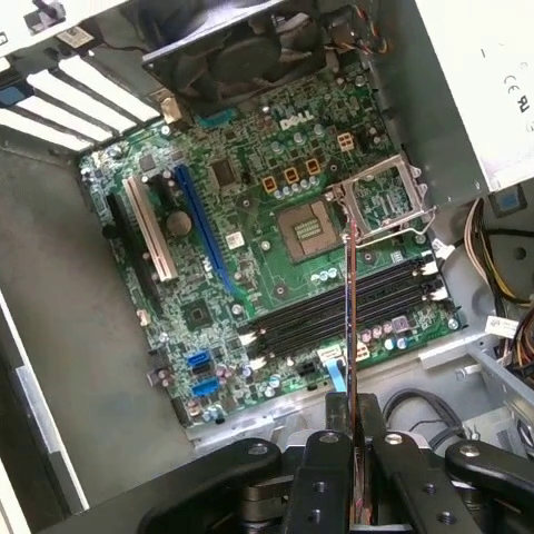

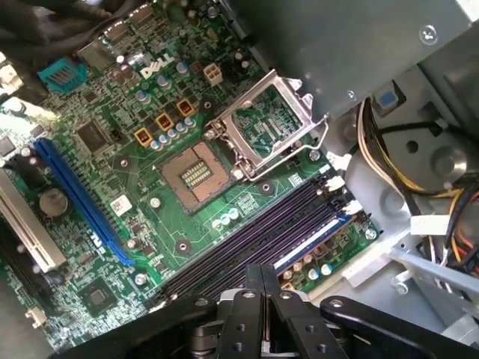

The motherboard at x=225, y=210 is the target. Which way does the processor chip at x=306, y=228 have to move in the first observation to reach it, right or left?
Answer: left
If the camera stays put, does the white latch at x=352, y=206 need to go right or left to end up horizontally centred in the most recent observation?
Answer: left
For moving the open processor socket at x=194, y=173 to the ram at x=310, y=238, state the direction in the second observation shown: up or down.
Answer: down
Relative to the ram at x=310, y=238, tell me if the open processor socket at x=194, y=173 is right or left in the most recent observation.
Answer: left
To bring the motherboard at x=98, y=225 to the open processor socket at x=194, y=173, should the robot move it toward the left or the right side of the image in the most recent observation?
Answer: right
